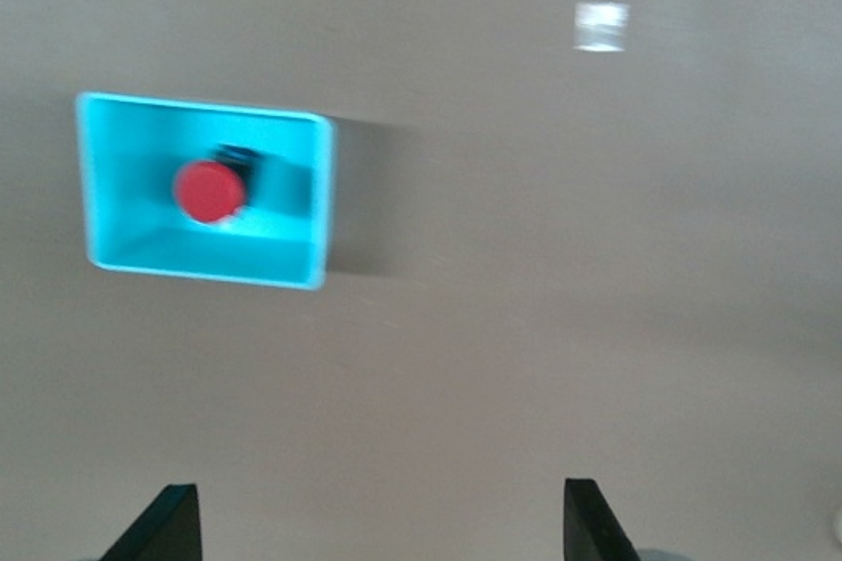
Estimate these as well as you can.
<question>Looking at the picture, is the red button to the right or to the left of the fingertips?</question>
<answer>Left</answer>
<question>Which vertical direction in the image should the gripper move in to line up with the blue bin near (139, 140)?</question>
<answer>Up</answer>
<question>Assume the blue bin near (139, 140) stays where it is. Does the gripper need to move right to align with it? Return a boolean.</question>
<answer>False</answer>
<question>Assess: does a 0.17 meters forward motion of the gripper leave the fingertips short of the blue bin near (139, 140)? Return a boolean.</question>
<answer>True</answer>
